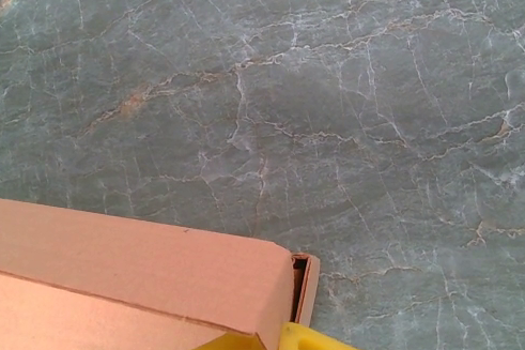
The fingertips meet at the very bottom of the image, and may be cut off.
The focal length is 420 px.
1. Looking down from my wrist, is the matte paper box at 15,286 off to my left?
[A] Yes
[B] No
[A] Yes
